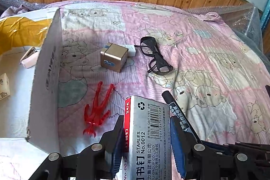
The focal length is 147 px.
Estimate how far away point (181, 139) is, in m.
0.089
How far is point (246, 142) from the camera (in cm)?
29.1
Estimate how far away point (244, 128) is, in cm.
31.7
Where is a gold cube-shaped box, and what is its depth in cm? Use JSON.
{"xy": [113, 56], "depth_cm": 31.4}
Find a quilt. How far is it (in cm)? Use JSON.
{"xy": [207, 68], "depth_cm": 44.7}
